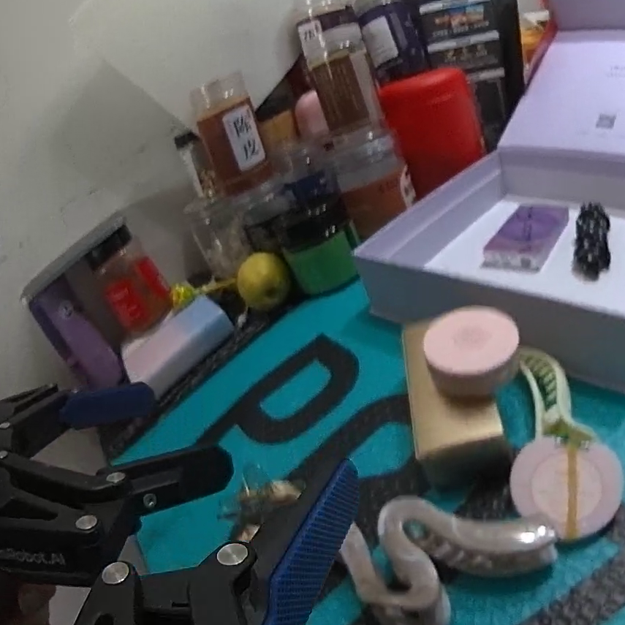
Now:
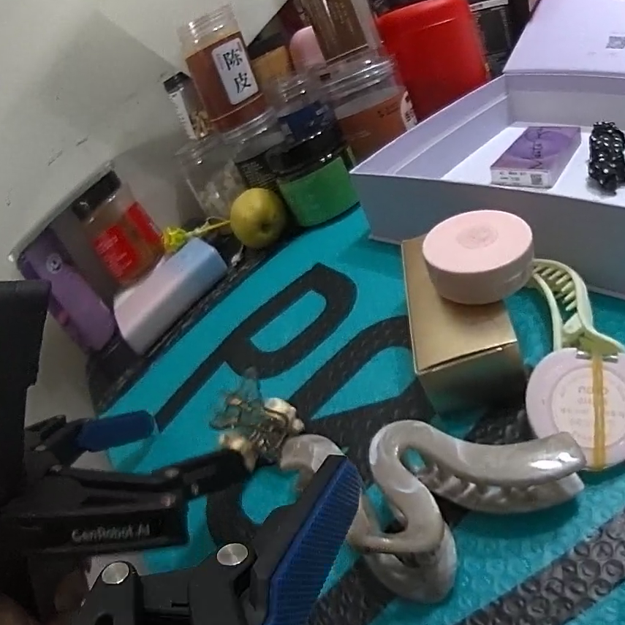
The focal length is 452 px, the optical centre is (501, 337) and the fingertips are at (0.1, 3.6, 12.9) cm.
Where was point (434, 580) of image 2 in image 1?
out of view
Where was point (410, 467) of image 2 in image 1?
[411, 535]
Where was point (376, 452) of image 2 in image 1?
[384, 525]
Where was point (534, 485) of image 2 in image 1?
[516, 554]
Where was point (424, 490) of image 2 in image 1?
[425, 557]
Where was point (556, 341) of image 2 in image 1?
[538, 428]
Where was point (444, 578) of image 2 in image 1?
out of view
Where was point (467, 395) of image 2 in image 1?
[459, 473]
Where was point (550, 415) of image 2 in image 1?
[530, 496]
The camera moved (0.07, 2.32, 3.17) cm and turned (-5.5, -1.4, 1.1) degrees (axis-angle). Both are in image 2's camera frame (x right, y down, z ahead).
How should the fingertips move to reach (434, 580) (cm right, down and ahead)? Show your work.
Match in image 1: out of view, so can't triangulate
Depth ≈ 14.3 cm
Right of the camera ≈ -2.4 cm
Down from the camera ≈ 8.7 cm
From the fingertips = (right, down, depth) - fingertips = (-2.4, 8.7, 14.3) - (0.1, 3.6, 12.9) = (-2.5, 5.1, 1.4) cm
Between the fingers? no
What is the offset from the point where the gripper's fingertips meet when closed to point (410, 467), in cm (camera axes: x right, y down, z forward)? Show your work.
Match in image 1: (411, 535)
Lens distortion: too large to triangulate
Depth ≈ 18.3 cm
Right of the camera ≈ -3.8 cm
Down from the camera ≈ 5.5 cm
From the fingertips = (right, down, depth) - fingertips = (-3.8, 5.5, 18.3) - (0.1, 3.6, 12.9) = (-3.9, 1.9, 5.4) cm
Between the fingers? no
